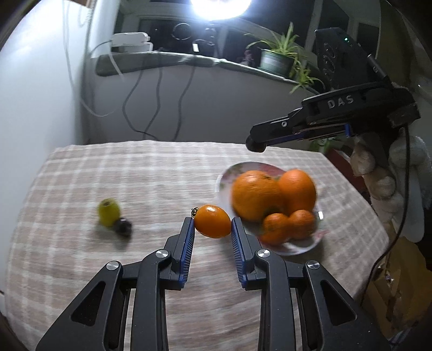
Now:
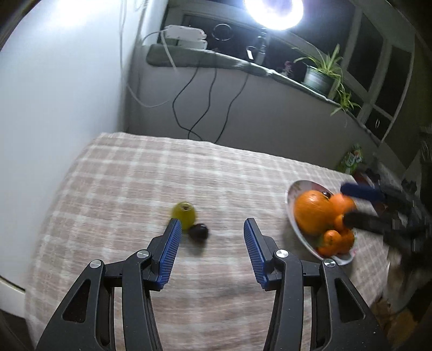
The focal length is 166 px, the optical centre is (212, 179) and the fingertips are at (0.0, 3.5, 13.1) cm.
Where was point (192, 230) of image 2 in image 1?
[115, 226]
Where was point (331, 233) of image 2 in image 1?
[273, 218]
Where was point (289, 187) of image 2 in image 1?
[225, 171]
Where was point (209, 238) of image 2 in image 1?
[134, 232]
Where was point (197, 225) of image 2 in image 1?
[118, 220]
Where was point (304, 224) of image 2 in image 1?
[242, 209]
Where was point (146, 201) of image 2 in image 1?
[83, 203]
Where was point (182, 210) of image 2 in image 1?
[103, 207]
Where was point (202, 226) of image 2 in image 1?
[121, 221]
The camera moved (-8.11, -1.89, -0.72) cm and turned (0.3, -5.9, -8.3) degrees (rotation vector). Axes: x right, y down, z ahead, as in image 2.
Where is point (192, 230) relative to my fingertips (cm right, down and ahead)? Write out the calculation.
In image 1: (115, 226)
Lens distortion: too large to triangulate
Estimated depth ≈ 18.3 cm
Right of the camera ≈ -2.2 cm
Down from the camera ≈ 5.9 cm
From the fingertips = (right, down, depth) - fingertips = (-2.2, 5.9, 18.3) - (0.0, 3.5, 13.1) = (-2.2, 2.4, 5.2) cm
Is that point where the fingertips would close? no
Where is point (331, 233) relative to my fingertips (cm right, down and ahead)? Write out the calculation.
In image 1: (273, 218)
Lens distortion: too large to triangulate
Estimated depth ≈ 17.1 cm
Right of the camera ≈ 15.9 cm
Down from the camera ≈ 7.3 cm
From the fingertips = (right, down, depth) - fingertips = (15.9, 7.3, 17.1) - (0.0, 3.5, 13.1) = (15.9, 3.8, 4.0) cm
Is that point where the fingertips would close? no
